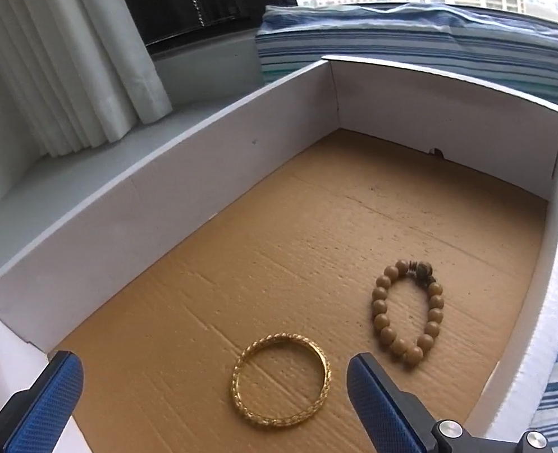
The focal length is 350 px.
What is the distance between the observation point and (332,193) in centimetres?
35.9

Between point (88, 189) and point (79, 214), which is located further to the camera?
point (88, 189)

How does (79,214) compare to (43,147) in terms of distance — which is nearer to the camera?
(79,214)

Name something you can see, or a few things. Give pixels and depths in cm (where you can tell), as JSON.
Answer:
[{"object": "tan wooden bead bracelet", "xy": [408, 313]}, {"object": "gold bangle", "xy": [280, 380]}, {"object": "white curtain", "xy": [59, 18], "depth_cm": 46.5}, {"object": "white box", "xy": [160, 181], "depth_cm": 30.0}]

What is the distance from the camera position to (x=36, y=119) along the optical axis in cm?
62.4

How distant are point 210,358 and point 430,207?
245 mm

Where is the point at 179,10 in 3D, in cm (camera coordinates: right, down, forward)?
(-20.6, -52.2, 68.4)

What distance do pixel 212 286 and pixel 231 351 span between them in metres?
0.070

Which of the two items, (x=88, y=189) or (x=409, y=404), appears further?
(x=88, y=189)

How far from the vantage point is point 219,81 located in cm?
65.2

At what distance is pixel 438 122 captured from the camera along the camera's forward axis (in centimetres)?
35.2

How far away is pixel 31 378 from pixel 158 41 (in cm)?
81.2

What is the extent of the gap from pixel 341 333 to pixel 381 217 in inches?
5.10

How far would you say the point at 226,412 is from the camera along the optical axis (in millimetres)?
204

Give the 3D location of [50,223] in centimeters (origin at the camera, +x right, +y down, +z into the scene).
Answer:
(-36.4, -1.3, 46.8)

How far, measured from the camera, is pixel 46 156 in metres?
0.736

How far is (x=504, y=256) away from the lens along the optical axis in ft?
0.852

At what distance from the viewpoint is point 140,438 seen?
7.60 inches
